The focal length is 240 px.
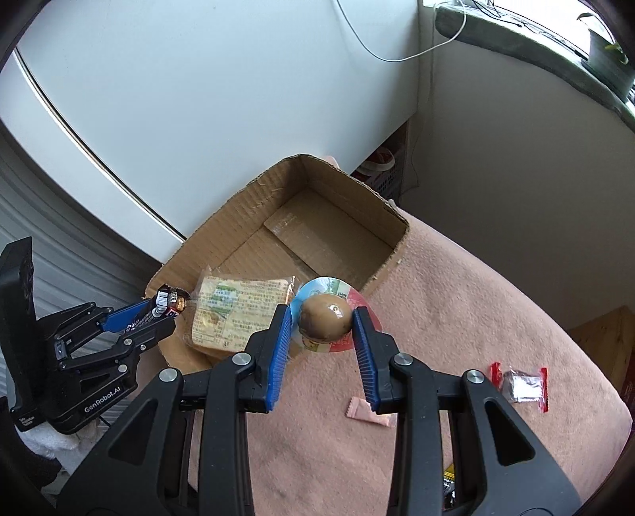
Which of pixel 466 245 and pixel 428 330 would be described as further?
pixel 466 245

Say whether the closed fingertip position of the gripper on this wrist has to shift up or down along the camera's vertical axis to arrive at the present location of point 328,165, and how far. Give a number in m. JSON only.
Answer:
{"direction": "up", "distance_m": 0.127}

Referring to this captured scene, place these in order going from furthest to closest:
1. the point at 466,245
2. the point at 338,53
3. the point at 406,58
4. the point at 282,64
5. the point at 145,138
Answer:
1. the point at 466,245
2. the point at 406,58
3. the point at 338,53
4. the point at 282,64
5. the point at 145,138

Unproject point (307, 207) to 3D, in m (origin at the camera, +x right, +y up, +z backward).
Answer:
(-0.014, 0.054, -0.301)

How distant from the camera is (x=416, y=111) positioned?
55.1 cm

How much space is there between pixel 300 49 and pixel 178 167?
8.05 inches

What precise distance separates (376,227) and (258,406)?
0.224m

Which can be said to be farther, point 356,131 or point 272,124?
point 356,131

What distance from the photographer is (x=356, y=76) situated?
1.065ft

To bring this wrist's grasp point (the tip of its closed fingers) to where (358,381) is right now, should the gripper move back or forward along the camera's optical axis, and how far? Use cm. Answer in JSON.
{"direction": "forward", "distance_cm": 8.1}

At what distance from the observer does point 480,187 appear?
585 millimetres

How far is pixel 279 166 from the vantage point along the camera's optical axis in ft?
0.890

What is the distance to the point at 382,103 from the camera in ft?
1.386

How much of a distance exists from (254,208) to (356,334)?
0.724ft

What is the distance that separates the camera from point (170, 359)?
7.52 inches

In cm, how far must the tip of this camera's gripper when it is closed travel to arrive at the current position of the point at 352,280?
12.6

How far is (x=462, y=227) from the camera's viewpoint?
772 millimetres

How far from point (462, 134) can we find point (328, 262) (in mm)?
536

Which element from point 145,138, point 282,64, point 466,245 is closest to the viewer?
point 145,138

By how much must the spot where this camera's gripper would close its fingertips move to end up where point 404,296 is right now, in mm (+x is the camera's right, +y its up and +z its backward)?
(87, -10, -109)

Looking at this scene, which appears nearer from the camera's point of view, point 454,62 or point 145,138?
point 145,138

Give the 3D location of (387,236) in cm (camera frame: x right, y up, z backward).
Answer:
(7.2, 1.6, -25.0)

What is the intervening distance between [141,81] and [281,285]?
23.7cm

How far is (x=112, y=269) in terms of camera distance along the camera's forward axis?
1.034 ft

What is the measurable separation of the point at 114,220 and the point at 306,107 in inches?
11.03

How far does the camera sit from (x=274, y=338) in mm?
88

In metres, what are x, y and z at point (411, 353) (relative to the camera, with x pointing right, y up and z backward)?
(0.090, -0.099, -0.211)
